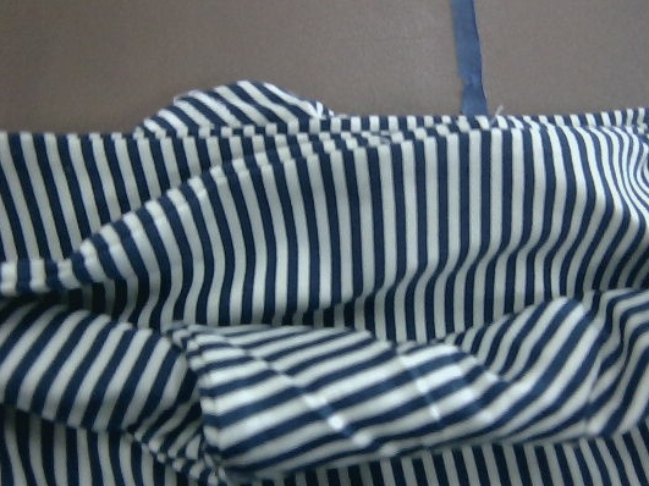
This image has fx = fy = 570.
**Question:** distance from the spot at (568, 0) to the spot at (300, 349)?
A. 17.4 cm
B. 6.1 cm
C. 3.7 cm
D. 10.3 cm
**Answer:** A

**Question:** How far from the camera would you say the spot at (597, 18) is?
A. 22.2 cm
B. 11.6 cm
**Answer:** A

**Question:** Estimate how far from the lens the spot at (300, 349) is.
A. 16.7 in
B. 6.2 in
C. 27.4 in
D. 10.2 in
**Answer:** B

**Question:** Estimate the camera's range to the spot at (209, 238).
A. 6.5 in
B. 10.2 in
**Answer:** A

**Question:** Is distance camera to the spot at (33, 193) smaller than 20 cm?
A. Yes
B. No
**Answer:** A

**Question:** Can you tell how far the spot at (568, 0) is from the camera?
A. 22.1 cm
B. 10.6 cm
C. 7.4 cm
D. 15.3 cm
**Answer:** A

